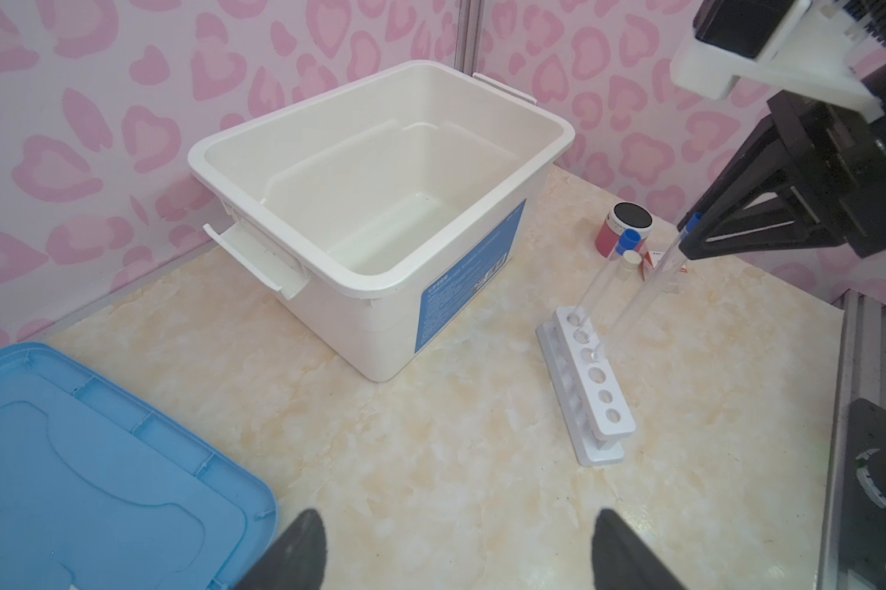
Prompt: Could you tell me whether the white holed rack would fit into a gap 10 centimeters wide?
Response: yes

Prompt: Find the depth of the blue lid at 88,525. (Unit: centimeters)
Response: 30.4

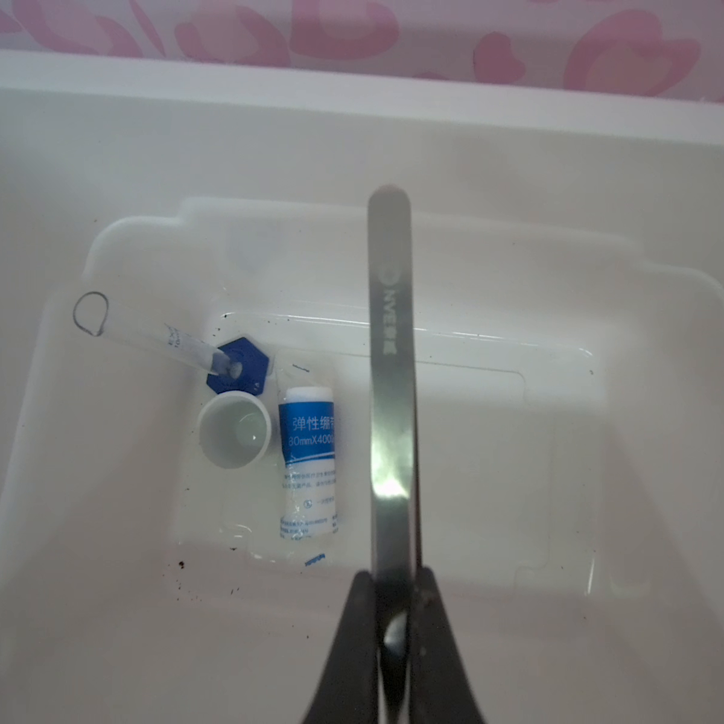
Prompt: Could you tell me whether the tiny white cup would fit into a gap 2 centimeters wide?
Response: no

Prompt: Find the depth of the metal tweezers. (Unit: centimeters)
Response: 7.9

